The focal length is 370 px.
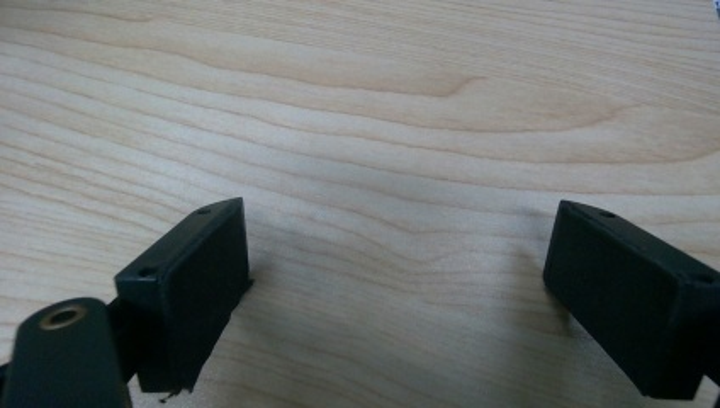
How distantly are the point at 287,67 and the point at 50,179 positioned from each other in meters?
0.087

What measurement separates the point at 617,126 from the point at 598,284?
0.256 ft

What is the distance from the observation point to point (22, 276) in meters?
0.102

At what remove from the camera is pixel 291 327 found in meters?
0.095

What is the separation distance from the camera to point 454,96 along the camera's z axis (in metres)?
0.131

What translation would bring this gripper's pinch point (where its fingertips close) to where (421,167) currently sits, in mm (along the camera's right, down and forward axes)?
(11, -18, 5)

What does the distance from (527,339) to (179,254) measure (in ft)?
0.274

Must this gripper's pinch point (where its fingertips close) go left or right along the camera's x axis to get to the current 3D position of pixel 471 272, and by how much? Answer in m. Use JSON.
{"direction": "right", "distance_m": 0.022}

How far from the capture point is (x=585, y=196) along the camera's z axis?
0.112 m

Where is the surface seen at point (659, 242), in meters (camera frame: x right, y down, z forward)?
(0.055, 0.007, 0.067)

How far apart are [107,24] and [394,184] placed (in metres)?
0.139

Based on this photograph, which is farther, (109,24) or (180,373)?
(109,24)

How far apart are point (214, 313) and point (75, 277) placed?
5.7 cm

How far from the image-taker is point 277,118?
0.418 ft

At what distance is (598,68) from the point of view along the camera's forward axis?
13.7cm

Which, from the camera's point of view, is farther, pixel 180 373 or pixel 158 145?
pixel 158 145

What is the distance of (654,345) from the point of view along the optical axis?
0.201 feet

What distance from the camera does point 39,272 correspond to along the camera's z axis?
10.2 centimetres

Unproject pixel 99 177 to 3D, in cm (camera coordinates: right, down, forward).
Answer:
(-8.3, -0.8, 11.7)

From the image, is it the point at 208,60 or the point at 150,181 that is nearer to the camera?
the point at 150,181

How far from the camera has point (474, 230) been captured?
10.7 centimetres

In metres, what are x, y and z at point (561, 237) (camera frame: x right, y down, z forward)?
(0.046, 0.008, 0.084)

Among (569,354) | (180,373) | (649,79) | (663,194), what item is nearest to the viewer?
(180,373)

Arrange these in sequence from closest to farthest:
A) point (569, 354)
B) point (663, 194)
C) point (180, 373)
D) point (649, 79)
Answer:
point (180, 373) → point (569, 354) → point (663, 194) → point (649, 79)

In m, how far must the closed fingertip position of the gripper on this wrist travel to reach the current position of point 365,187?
0.013

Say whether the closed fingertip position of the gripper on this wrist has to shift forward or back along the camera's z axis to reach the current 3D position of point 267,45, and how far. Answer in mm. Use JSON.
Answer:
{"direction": "forward", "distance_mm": 32}

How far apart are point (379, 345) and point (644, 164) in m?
0.102
